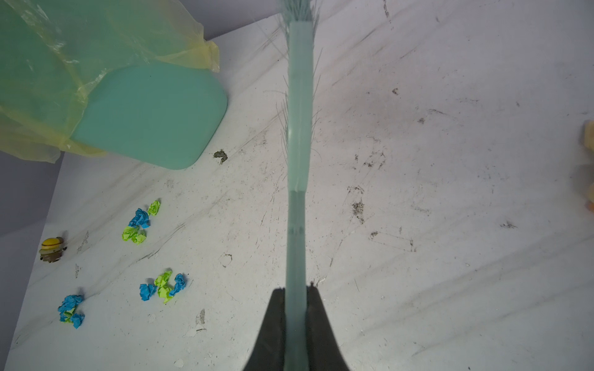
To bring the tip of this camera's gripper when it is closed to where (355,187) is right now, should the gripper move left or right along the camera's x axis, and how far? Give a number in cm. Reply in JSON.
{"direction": "right", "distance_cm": 8.7}

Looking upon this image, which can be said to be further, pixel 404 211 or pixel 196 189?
pixel 196 189

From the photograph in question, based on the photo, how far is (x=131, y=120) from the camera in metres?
0.269

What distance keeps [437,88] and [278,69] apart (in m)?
0.257

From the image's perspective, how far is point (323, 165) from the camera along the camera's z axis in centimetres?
31.2

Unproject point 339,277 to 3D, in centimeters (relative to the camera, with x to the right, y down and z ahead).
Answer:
(5.9, 11.8, 26.8)

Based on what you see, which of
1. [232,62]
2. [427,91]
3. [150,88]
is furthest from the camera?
[232,62]

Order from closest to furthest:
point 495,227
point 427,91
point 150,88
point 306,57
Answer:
point 306,57 < point 495,227 < point 150,88 < point 427,91

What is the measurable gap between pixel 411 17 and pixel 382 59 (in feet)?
0.248

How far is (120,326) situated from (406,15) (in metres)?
0.681

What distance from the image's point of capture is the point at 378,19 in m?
0.341

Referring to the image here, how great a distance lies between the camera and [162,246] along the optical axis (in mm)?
377

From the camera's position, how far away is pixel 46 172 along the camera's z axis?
546mm

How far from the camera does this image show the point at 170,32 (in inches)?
10.23

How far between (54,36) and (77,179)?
1.595ft

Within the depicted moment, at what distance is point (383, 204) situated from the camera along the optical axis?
27.2 cm

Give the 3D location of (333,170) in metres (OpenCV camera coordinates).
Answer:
(0.059, -0.012, 0.305)

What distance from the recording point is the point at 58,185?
0.545 meters

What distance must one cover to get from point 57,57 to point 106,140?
9.9 cm

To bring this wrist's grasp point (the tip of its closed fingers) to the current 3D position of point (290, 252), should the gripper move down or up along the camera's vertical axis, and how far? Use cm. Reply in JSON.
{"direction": "up", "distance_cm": 2.2}

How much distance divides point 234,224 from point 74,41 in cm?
26.1

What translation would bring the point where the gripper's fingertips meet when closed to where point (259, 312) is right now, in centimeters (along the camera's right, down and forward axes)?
(-4.7, 12.3, 19.7)

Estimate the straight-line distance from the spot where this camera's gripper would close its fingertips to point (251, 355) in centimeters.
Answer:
3.5

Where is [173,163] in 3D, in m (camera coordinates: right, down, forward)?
(-0.211, -0.026, 0.369)

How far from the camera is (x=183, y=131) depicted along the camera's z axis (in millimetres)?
340

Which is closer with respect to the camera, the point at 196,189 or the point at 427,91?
the point at 427,91

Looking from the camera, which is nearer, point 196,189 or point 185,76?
point 185,76
